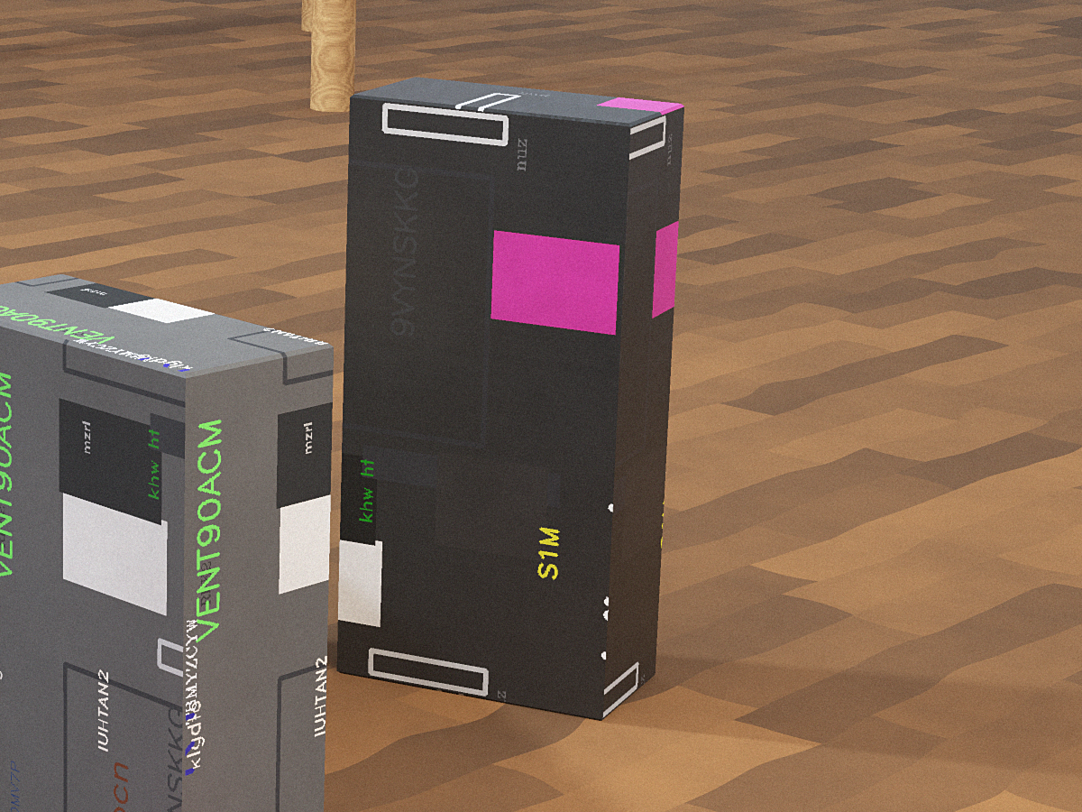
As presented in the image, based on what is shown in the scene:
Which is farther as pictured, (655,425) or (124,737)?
(655,425)

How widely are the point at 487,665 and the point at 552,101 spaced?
16.4cm

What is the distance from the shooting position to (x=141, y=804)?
59.4cm

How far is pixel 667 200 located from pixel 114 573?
29.2cm

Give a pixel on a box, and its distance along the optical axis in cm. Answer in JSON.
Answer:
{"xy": [507, 391], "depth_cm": 83.3}

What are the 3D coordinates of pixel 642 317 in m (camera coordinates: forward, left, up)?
(0.830, -0.029, 0.025)

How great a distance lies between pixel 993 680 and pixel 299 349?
1.211 feet

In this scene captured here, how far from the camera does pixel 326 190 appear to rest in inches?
63.84

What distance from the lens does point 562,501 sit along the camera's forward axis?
0.834 m

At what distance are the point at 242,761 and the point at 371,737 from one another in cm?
23.1

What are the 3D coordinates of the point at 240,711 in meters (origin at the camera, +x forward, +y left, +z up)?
(0.593, 0.060, -0.061)

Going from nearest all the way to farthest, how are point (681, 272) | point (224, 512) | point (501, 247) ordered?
point (224, 512)
point (501, 247)
point (681, 272)

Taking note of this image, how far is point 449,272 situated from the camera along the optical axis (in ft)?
2.728

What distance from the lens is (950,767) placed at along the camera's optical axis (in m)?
0.821

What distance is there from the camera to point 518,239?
821mm

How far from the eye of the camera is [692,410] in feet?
3.903

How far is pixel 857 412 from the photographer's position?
47.13 inches

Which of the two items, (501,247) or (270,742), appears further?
(501,247)
